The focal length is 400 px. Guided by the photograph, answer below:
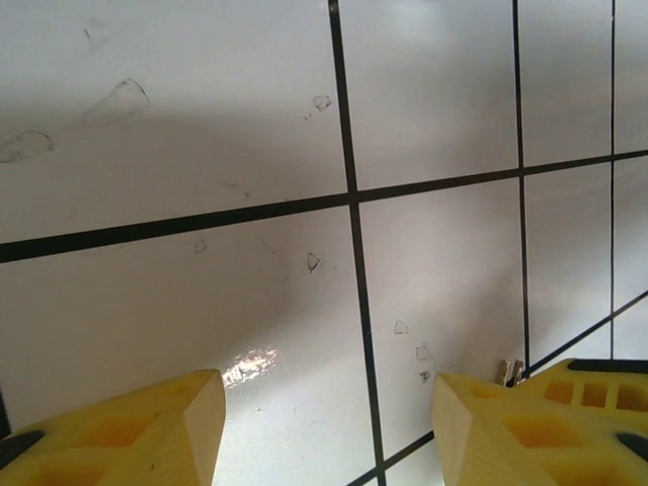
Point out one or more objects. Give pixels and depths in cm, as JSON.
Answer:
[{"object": "tabletop", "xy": [203, 123], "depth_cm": 10.2}]

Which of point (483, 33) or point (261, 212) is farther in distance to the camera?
point (483, 33)

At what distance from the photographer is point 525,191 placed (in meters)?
0.187

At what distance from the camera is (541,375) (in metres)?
0.161

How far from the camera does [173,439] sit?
2.58 inches

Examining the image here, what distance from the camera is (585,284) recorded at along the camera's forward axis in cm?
23.0

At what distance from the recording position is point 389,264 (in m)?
0.142

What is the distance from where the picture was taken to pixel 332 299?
12.9 cm

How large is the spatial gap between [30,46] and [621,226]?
0.304 metres

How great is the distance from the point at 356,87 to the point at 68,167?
0.085 metres

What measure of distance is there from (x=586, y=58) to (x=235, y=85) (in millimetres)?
203

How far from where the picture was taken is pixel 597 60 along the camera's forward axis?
0.717 feet

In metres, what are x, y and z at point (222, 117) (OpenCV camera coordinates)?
(-0.026, -0.033, 0.105)

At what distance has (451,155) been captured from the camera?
0.156 m

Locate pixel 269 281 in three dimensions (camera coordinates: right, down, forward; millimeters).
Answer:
(-15, 11, 116)

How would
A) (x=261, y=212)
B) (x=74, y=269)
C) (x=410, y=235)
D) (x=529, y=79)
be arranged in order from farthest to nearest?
(x=529, y=79), (x=410, y=235), (x=261, y=212), (x=74, y=269)

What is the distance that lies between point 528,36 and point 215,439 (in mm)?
203

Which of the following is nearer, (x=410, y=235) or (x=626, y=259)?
(x=410, y=235)
